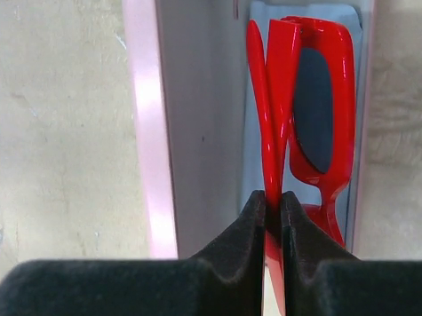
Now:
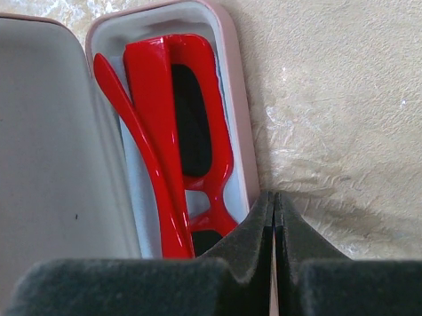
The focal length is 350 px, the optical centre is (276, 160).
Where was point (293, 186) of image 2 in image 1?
[386, 124]
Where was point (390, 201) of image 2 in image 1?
out of view
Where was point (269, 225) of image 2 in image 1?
on the gripper
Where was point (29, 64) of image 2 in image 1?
[193, 20]
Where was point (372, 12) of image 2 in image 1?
out of view
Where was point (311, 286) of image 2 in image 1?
on the gripper
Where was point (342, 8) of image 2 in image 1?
out of view
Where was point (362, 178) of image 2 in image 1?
out of view
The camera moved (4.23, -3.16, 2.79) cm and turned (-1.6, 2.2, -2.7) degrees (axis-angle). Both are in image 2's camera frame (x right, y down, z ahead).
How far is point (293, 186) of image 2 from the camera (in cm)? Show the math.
Same point in image 1: (386, 124)
Lens distortion: small
With the camera's turn undone = (386, 124) rotated by (1.6, -2.2, 2.7) degrees = (373, 119)
Disparity in x = 373 - 293 = 80 px
Pixels from centre = 373 - 276 = 97 px
Depth = (focal length · move right - pixels from centre · move ahead) / disparity = (350 · 4.23 - 97 · 2.79) / 80 = (1480.5 - 270.63) / 80 = 1209.87 / 80 = 15.1 cm
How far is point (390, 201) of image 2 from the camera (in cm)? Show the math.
Same point in image 1: out of view, so can't triangulate
Estimated depth ≈ 13.6 cm
